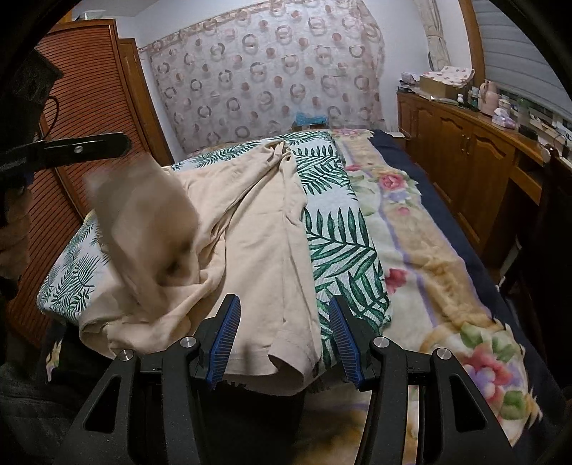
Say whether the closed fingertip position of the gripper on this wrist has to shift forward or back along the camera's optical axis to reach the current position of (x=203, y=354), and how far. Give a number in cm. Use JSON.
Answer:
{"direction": "back", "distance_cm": 6.1}

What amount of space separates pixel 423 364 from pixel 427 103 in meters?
1.772

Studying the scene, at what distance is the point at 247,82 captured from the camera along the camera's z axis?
67.26 inches

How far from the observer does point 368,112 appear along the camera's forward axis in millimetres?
1776

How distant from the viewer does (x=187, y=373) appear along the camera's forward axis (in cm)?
5.7

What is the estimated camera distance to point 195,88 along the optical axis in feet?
5.675

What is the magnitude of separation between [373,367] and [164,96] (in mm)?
2705

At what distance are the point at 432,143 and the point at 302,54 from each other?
135.9 centimetres

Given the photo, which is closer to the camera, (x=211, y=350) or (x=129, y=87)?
(x=211, y=350)

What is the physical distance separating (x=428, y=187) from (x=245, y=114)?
1.870 metres

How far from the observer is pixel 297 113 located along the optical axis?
1.908m

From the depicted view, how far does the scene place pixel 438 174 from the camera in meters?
1.264

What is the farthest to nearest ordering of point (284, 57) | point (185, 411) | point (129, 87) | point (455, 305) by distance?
1. point (284, 57)
2. point (129, 87)
3. point (455, 305)
4. point (185, 411)

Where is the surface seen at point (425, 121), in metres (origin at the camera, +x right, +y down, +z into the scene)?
(1.031, -0.907, 1.241)

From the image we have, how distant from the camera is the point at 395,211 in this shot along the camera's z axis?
663 millimetres

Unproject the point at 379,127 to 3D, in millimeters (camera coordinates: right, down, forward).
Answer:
(910, -1143, 1858)

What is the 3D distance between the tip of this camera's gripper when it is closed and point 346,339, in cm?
5.3

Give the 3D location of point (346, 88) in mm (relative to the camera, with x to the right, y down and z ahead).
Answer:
(558, -1436, 1657)

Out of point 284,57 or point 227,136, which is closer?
point 284,57

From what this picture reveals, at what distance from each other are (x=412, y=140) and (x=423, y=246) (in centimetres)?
156.9

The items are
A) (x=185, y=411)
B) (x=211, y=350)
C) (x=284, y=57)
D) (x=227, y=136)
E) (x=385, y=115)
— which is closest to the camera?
(x=185, y=411)

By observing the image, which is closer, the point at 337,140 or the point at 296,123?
the point at 337,140

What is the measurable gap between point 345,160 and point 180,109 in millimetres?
1957

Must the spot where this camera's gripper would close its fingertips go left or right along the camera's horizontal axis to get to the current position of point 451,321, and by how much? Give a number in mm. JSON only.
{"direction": "right", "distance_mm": 357}

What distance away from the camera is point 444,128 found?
1023 mm

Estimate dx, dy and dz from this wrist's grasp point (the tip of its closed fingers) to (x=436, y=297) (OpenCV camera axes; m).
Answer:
(0.341, 0.087, 0.288)

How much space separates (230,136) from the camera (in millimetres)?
2108
